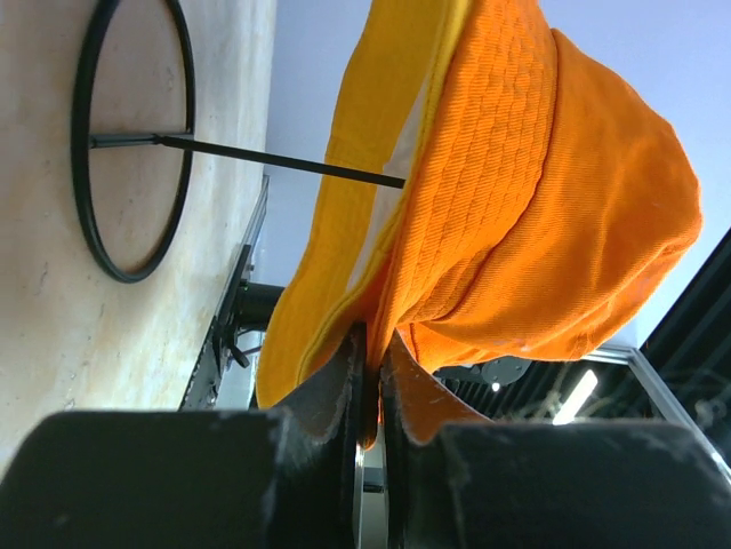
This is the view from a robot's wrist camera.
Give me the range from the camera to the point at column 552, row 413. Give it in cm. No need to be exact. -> The camera is 341 cm from the point at column 552, row 413.
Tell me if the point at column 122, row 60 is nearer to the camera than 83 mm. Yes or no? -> No.
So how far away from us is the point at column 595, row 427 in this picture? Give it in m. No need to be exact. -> I'd say 0.03 m.
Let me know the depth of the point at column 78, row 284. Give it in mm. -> The camera is 175 mm from the point at column 78, row 284.
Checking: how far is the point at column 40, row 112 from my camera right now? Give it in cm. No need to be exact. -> 14 cm or so.
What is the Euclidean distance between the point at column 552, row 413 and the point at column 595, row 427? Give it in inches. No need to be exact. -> Straight line: 149 in.
